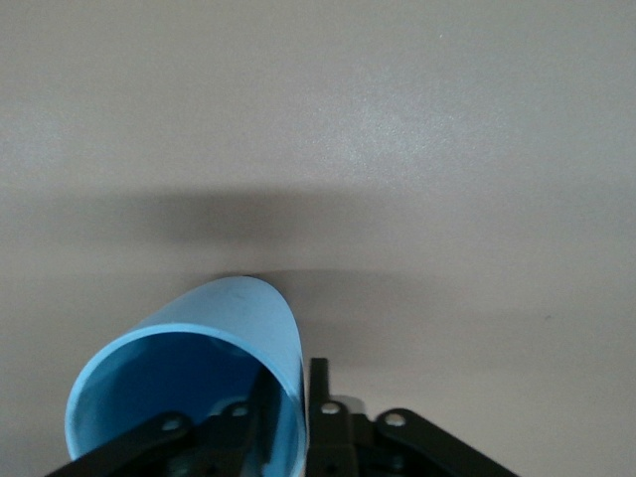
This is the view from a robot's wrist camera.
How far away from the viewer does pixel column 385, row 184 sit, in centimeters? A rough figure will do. About 21 cm from the camera.
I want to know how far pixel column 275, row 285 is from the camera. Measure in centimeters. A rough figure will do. Looks like 22 cm.
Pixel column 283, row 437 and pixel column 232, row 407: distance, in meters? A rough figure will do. Best guess: 0.04 m.
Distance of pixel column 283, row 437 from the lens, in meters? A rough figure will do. Depth: 0.14 m.
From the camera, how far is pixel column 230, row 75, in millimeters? It's roughly 198 mm from the lens.
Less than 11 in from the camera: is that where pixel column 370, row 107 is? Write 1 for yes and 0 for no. 1
